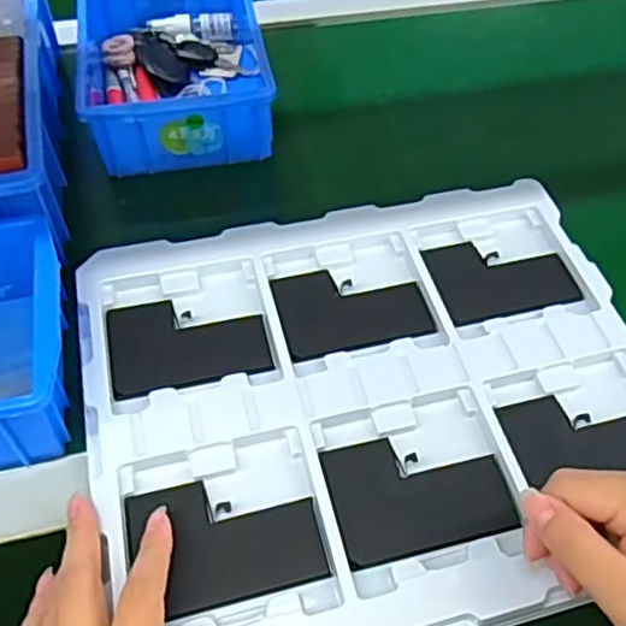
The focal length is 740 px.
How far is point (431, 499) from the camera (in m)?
0.382
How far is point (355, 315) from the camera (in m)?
0.457
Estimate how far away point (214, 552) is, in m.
0.367
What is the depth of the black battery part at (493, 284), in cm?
48.1
